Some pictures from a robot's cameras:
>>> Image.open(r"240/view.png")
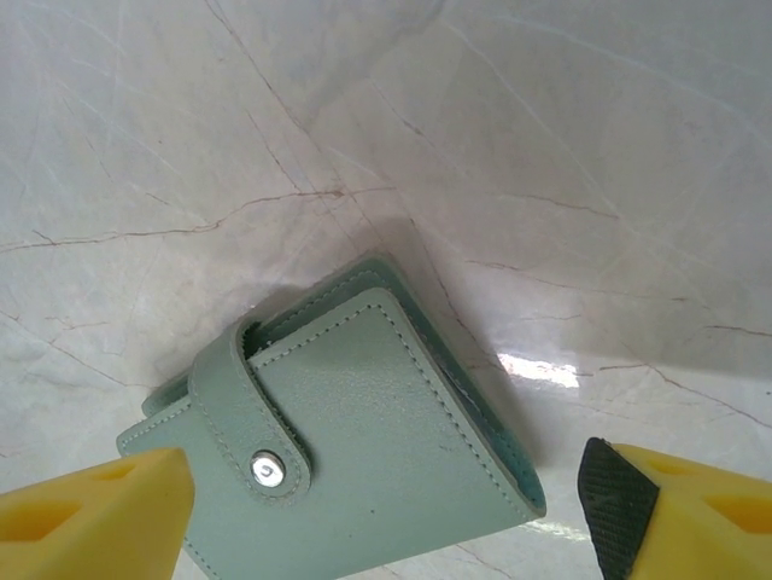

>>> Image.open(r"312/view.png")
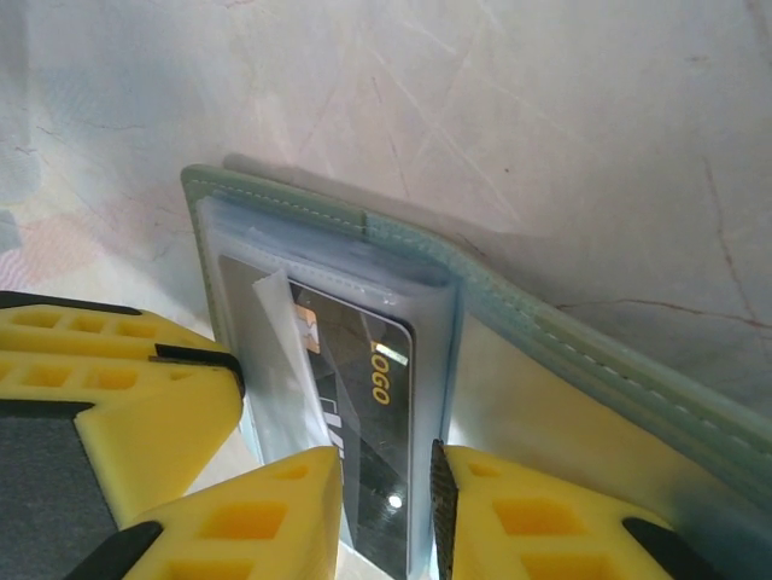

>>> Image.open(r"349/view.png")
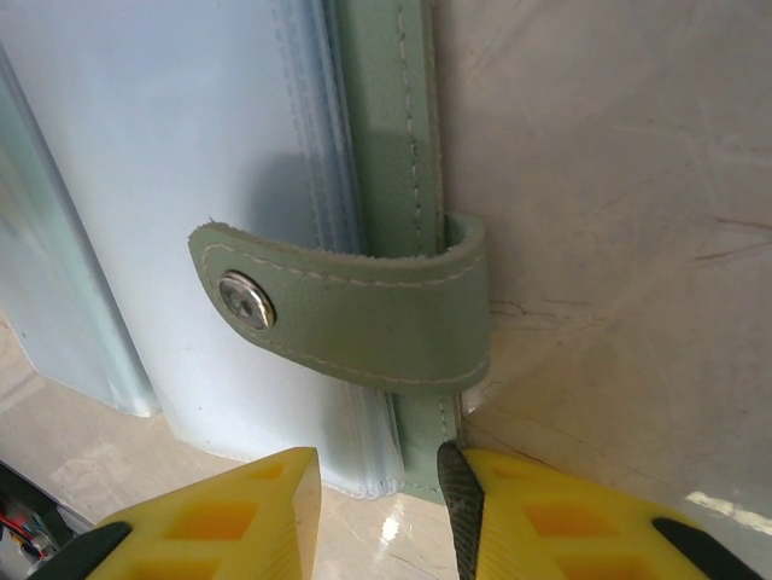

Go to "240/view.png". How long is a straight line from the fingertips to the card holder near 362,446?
2.2cm

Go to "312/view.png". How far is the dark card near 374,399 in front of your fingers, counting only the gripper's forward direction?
1.0cm

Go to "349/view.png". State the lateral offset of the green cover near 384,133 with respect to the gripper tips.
Left by 0.1cm

